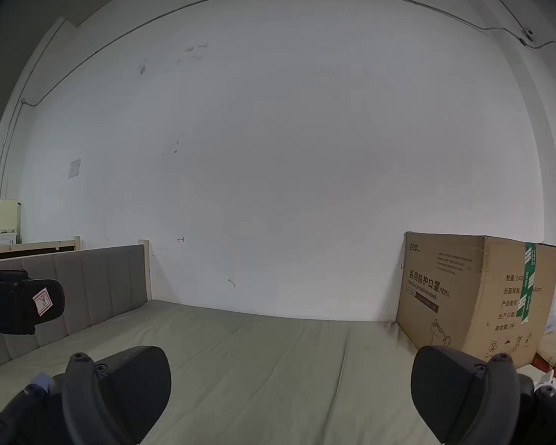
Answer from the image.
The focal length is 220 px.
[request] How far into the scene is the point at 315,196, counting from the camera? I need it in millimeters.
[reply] 1098 millimeters
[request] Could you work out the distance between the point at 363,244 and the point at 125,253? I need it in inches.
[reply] 51.2 inches
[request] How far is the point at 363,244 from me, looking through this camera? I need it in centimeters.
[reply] 104.9 centimeters
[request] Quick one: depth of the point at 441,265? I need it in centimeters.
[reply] 64.1 centimeters
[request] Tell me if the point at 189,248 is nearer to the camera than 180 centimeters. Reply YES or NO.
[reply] YES
